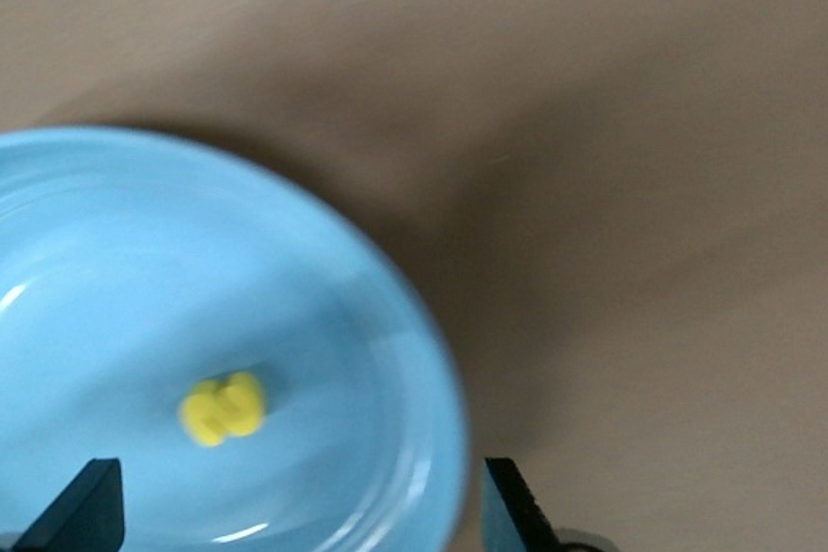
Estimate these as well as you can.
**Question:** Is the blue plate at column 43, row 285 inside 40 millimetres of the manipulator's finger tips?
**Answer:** no

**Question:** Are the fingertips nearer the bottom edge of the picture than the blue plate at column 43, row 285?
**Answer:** yes

